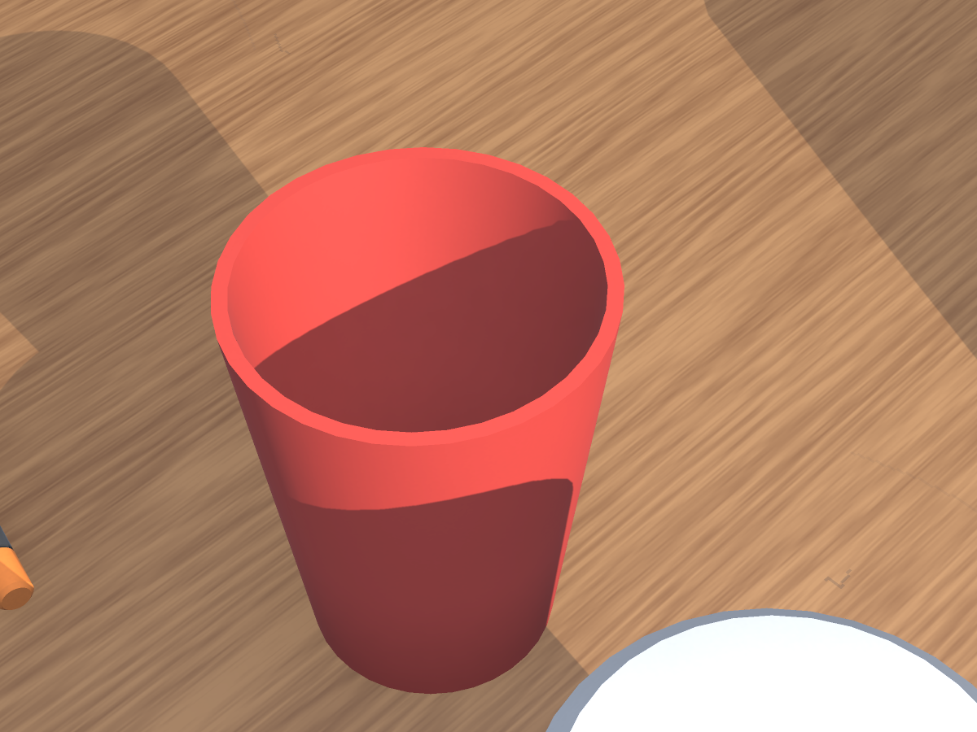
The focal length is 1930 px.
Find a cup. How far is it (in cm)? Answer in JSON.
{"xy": [422, 346], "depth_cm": 40.2}
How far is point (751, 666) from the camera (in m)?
0.28
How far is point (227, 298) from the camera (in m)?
0.35
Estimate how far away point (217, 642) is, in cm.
41.0
